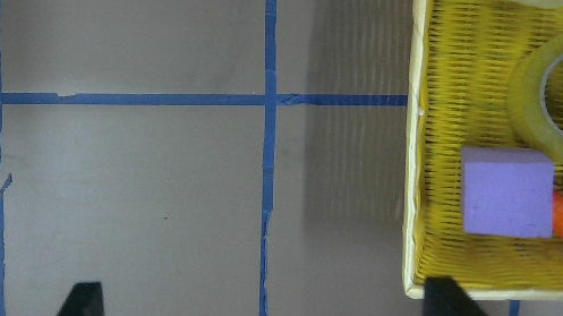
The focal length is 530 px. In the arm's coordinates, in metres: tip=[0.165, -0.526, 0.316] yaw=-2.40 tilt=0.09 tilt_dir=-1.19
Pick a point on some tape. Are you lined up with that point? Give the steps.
Tape: pixel (531, 122)
Spot straight below the gripper: (226, 160)
Offset right in the image: about 0.243 m
Offset up in the image: about 0.031 m
Image right, in the arm's axes = (cos(yaw), sin(yaw)) = (cos(-2.40), sin(-2.40)) = (-0.737, -0.675)
Image up, in the arm's axes = (-sin(yaw), cos(yaw)) = (0.675, -0.737)
Move = offset right * image right + offset up * image up = 0.243 * (-0.737, -0.675) + 0.031 * (0.675, -0.737) = (-0.158, -0.187) m
Target = tip + move = (0.165, -0.526) + (-0.158, -0.187) = (0.007, -0.713) m
Length of the move = sqrt((-0.158)^2 + (-0.187)^2) = 0.245 m
Lined up (within 0.02 m)? 0.245 >= 0.02, so no
